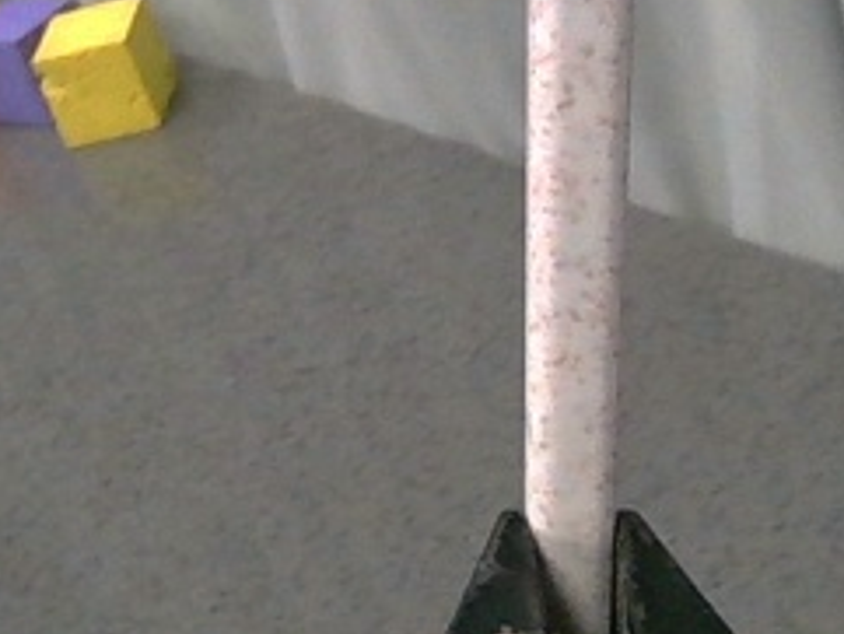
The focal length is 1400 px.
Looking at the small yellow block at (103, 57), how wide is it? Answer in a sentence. The span of the small yellow block at (103, 57) from edge to edge is 2.9 in.
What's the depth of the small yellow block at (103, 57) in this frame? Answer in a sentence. The distance from the camera to the small yellow block at (103, 57) comes out to 30.1 in.
